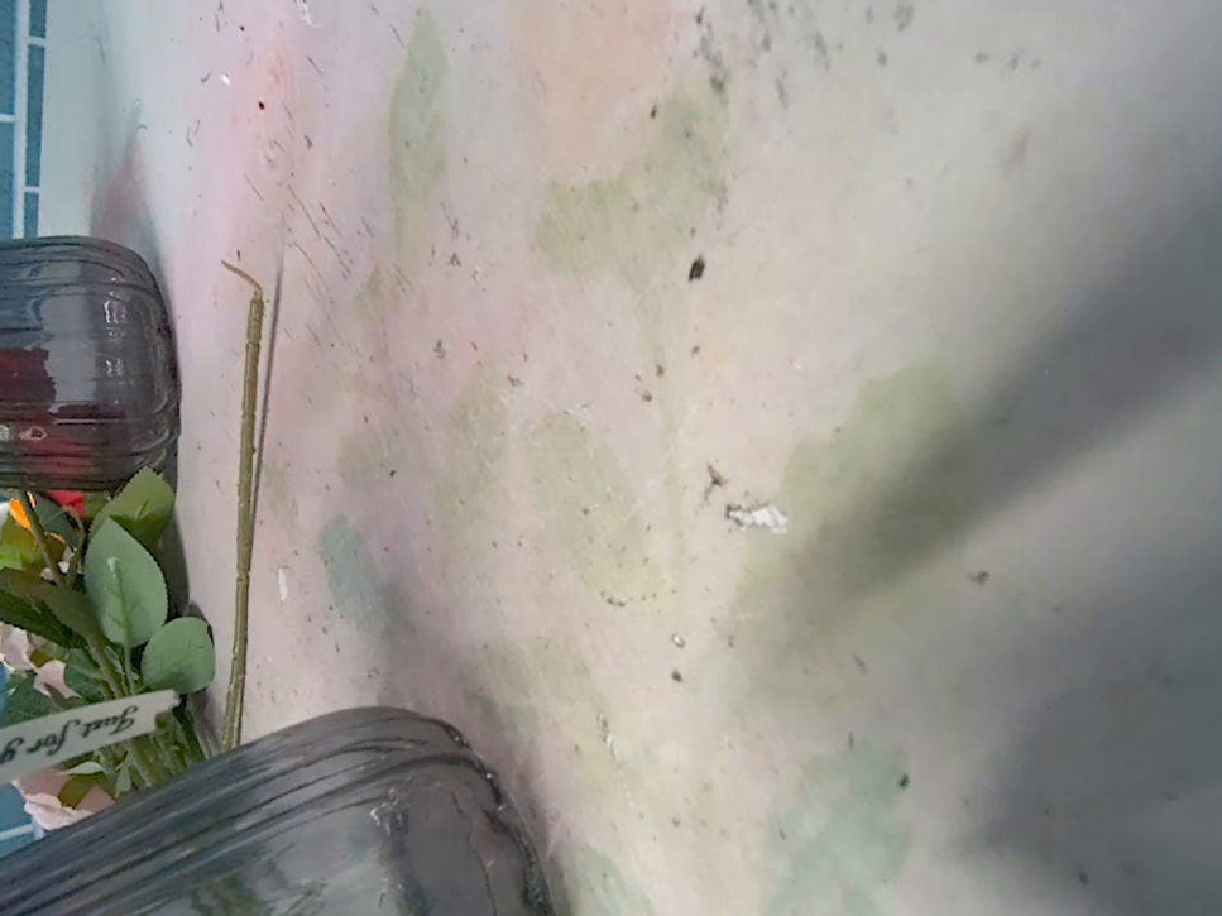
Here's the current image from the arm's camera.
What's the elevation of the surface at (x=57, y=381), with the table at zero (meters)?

roughly 0.044 m

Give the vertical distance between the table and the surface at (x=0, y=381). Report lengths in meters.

roughly 0.062 m

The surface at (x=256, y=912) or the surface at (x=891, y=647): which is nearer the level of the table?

the surface at (x=891, y=647)

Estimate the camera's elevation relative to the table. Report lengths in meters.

roughly 0.096 m

